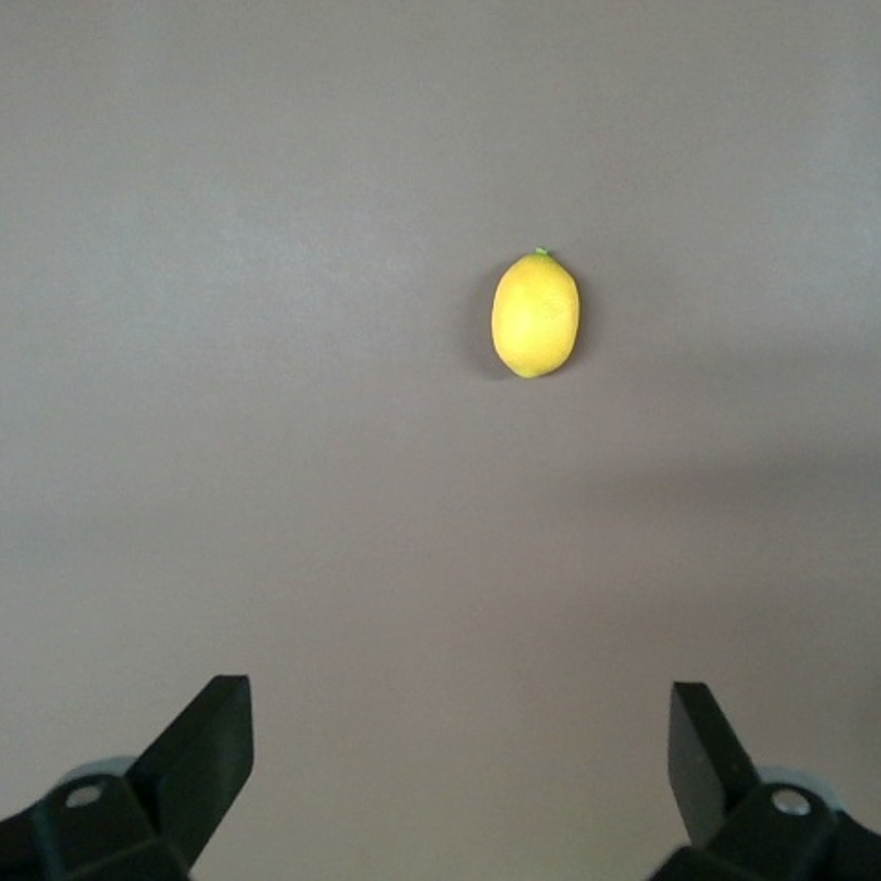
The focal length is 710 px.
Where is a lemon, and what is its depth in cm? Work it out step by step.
Pixel: (535, 303)
Endpoints: (535, 252), (535, 377)
Size in the image = 377 - 252 = 125 px
Real size ≈ 8.9 cm
Distance = focal length * real size / size in the image = 710 * 8.9 / 125 = 50.6 cm
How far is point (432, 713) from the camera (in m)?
0.61
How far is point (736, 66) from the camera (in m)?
0.52
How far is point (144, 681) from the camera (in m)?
0.61
